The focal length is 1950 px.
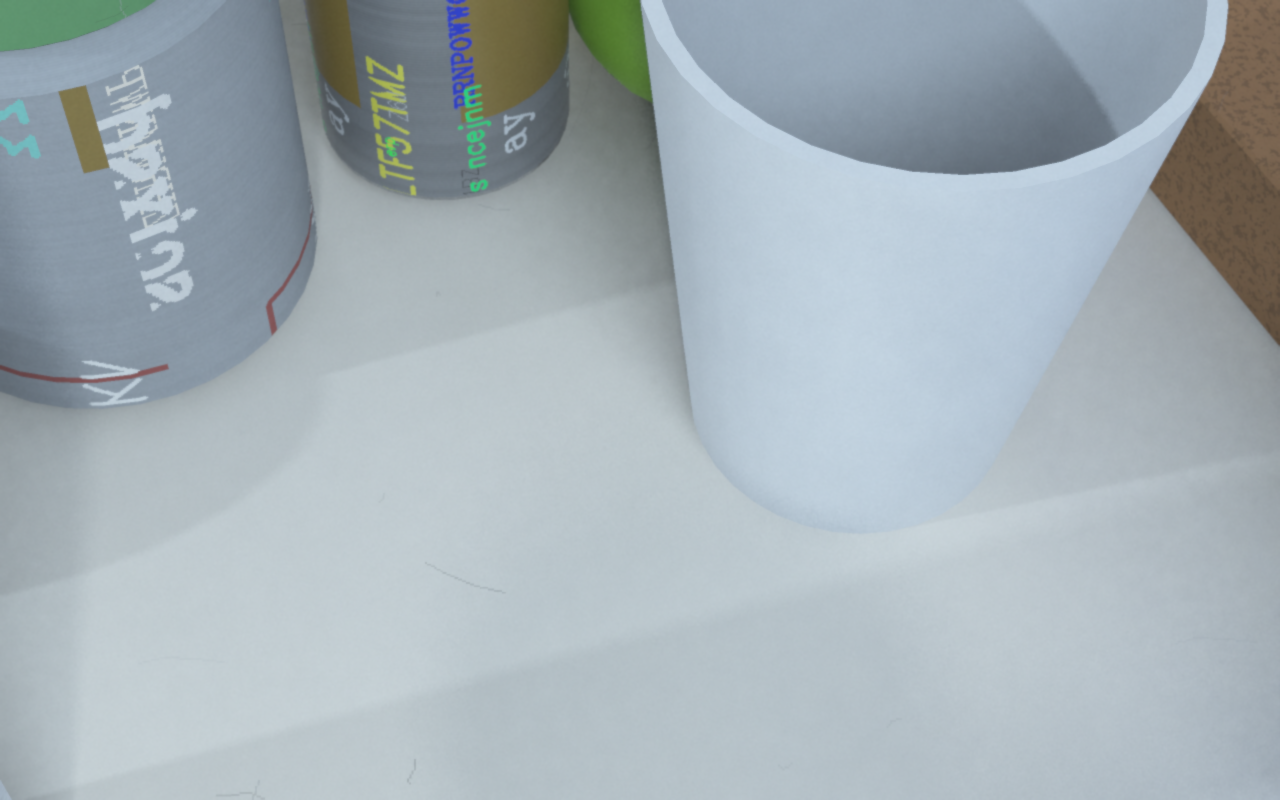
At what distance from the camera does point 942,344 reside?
0.30 metres

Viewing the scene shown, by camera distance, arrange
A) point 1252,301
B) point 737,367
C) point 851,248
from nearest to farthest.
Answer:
1. point 851,248
2. point 737,367
3. point 1252,301

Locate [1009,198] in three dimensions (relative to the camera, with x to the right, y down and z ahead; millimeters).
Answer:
(51, -28, 268)

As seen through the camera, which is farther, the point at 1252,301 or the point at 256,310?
the point at 1252,301

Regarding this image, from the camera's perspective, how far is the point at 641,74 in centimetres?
39.6

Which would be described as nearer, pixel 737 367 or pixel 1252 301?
pixel 737 367

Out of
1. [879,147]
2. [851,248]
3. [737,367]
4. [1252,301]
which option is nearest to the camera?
[851,248]

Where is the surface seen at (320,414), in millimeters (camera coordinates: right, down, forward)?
(-62, 3, 377)

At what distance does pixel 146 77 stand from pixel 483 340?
0.328 ft

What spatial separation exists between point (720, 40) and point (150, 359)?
121 mm

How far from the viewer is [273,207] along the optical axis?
35.9 centimetres

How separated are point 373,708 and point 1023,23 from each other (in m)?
0.16

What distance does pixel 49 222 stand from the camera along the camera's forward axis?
325mm

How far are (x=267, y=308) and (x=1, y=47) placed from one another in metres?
0.09

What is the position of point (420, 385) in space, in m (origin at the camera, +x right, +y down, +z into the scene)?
(-0.043, -0.003, 0.381)

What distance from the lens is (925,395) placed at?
31.7 cm

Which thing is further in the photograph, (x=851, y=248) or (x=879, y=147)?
(x=879, y=147)

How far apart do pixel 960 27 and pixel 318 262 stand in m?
0.14

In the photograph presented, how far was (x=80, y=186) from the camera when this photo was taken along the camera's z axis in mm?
320

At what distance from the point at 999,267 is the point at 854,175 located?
31 mm

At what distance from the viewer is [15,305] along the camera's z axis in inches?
13.54

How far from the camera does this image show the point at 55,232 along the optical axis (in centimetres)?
32.7

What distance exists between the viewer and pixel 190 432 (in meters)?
0.37
